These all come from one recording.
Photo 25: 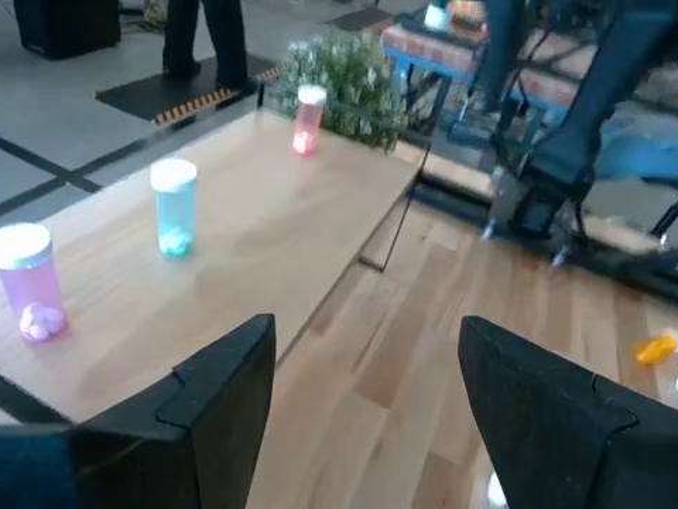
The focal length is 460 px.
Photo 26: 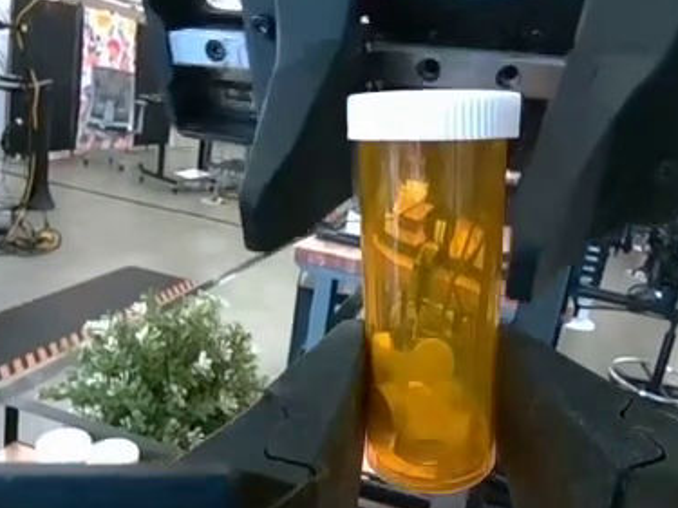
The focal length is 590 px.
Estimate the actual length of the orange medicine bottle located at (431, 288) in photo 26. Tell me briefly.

It's about 6.2cm long.

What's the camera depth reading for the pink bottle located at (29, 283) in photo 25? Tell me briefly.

Looks like 22.0cm.

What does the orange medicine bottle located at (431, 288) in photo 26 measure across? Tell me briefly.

2.2cm, roughly.

